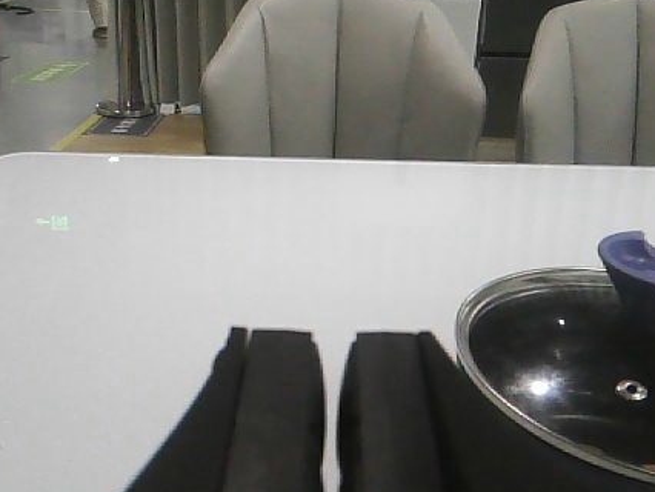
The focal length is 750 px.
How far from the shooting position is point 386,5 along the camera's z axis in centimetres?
126.4

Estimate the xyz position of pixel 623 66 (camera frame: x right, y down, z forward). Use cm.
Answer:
(49.8, -30.2, 125.7)

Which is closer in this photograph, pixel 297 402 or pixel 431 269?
pixel 297 402

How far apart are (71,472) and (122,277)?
219 millimetres

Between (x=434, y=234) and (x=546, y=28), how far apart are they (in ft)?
2.339

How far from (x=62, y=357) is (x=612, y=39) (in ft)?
3.573

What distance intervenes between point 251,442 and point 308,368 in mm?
16

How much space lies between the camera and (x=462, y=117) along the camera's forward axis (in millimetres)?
1202

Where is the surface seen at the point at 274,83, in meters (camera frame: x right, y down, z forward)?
(-0.088, -0.270, 1.241)

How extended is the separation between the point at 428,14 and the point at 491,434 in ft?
4.092

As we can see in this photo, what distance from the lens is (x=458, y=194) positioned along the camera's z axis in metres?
0.780

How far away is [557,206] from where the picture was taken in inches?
29.78

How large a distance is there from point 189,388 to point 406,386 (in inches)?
14.68

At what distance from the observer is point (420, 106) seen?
1.239 meters

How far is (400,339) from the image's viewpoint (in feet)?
0.348

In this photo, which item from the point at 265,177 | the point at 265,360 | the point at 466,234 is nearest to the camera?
the point at 265,360

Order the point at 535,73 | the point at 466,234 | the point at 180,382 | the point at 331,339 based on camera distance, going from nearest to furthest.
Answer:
the point at 180,382 → the point at 331,339 → the point at 466,234 → the point at 535,73

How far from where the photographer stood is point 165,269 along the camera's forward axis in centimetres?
59.7

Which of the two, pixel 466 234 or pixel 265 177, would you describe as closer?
pixel 466 234

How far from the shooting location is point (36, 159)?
83.4cm

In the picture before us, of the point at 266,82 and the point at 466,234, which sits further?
the point at 266,82

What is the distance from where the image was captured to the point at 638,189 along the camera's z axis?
81.3 centimetres

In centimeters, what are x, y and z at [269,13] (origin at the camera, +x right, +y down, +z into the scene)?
(-9.5, -38.5, 122.8)
